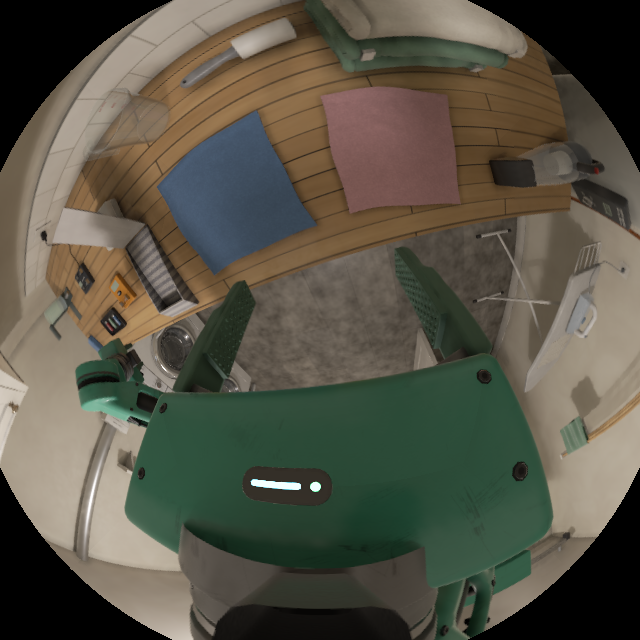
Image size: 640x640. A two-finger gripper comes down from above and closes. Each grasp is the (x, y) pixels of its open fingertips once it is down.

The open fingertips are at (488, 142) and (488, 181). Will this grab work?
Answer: No

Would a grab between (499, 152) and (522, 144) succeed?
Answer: No

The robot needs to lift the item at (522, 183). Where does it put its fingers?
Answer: [[514, 153], [522, 190]]

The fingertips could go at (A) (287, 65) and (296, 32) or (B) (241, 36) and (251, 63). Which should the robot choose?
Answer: B

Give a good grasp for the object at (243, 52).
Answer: [[229, 42], [250, 65]]

